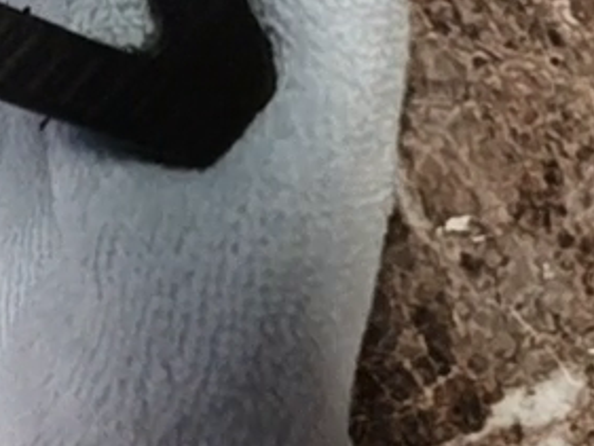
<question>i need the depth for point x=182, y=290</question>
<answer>About 9 cm</answer>
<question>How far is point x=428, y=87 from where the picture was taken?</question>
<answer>About 11 cm</answer>
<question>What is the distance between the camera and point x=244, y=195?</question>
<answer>About 9 cm</answer>
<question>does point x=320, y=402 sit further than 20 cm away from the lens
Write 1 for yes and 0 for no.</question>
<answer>0</answer>
